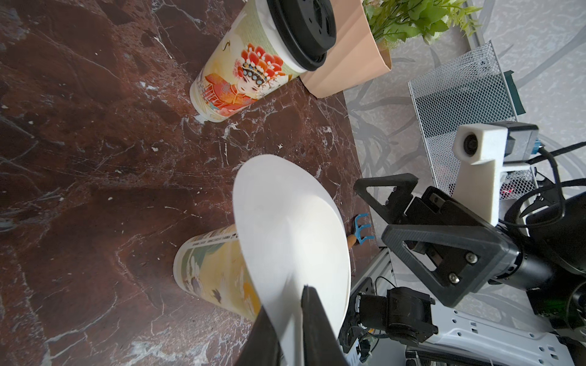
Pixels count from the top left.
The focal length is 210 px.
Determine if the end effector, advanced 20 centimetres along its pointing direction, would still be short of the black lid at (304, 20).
no
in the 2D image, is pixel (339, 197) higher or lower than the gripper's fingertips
higher
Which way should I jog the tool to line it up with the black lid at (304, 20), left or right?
right
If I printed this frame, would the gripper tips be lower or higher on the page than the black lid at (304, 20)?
lower
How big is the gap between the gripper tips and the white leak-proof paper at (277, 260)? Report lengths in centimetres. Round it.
2 centimetres
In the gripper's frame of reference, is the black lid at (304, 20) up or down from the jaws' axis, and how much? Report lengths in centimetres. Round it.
up 12 centimetres
